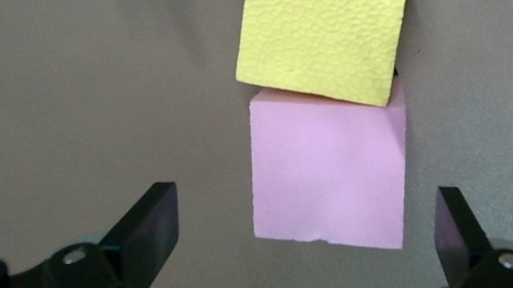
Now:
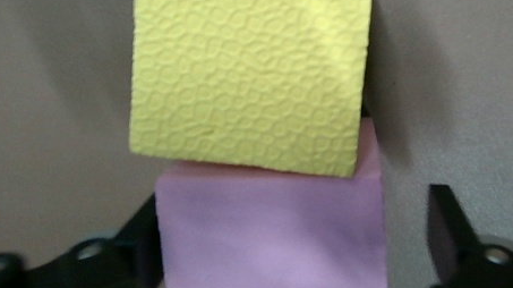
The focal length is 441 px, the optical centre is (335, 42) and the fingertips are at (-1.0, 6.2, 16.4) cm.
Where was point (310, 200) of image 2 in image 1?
[355, 122]
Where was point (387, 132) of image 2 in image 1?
[411, 87]
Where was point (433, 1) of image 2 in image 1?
out of view
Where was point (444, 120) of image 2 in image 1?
[455, 82]
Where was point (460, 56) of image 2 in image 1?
[471, 33]
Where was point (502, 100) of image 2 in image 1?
[502, 69]
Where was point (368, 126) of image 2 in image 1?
[397, 80]
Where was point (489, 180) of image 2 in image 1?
[488, 131]
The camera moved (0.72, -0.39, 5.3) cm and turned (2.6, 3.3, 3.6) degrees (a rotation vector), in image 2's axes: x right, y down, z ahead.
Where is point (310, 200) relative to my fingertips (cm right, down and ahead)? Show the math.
Match in image 1: (355, 122)
Lens distortion: small
Corrected for the turn = (355, 122) rotated by (-2.6, -3.3, -3.6) degrees = (335, 142)
Disparity in y = 142 - 200 = -58 px
Pixels from centre = 142 - 42 = 100 px
Depth = (focal length * move down - pixels from centre * move ahead) / disparity = (441 * (-0.39) - 100 * 5.3) / (-58) = (-171.99 - 530) / (-58) = -701.99 / (-58) = 12.1 cm
Right of the camera = (x - centre x) * depth / focal length = (310 - 335) * 12.1 / 441 = -0.7 cm
Down from the camera = (y - centre y) * depth / focal length = (200 - 42) * 12.1 / 441 = 4.3 cm
Offset = (right, down, depth) - fingertips = (-0.7, 4.3, 12.1) - (-1.0, 6.2, 16.4) = (0.3, -1.9, -4.3) cm
Between the fingers? no
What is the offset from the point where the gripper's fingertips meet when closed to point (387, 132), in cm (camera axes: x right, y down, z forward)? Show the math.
Match in image 1: (411, 87)
Lens distortion: small
Corrected for the turn = (411, 87) rotated by (-2.6, -3.3, -3.6) degrees = (389, 103)
Disparity in y = 103 - 132 = -29 px
Pixels from centre = 103 - 42 = 61 px
Depth = (focal length * move down - pixels from centre * move ahead) / disparity = (441 * (-0.39) - 61 * 5.3) / (-29) = (-171.99 - 323.3) / (-29) = -495.29 / (-29) = 17.1 cm
Right of the camera = (x - centre x) * depth / focal length = (387 - 335) * 17.1 / 441 = 2.0 cm
Down from the camera = (y - centre y) * depth / focal length = (132 - 42) * 17.1 / 441 = 3.5 cm
Offset = (right, down, depth) - fingertips = (2.0, 3.5, 17.1) - (-1.0, 6.2, 16.4) = (3.0, -2.7, 0.7) cm
Between the fingers? no
